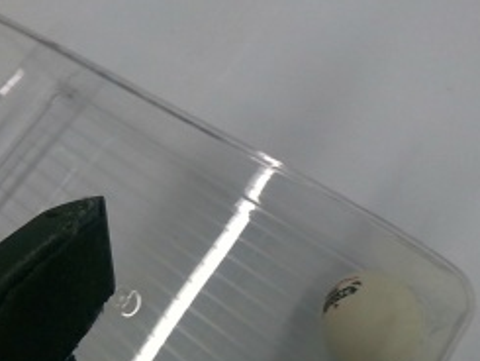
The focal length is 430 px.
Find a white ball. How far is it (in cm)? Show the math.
Position in the image: (371, 322)
Edges: (323, 330), (424, 315)
Size in pixels = sqrt((424 - 323)^2 + (330 - 315)^2) = 102 px
Physical size: about 3.8 cm
Distance = focal length * physical size / size in pixels = 430 * 3.8 / 102 = 16.0 cm
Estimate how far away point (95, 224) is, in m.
0.081
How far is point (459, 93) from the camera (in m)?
0.226
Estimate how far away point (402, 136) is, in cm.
22.4
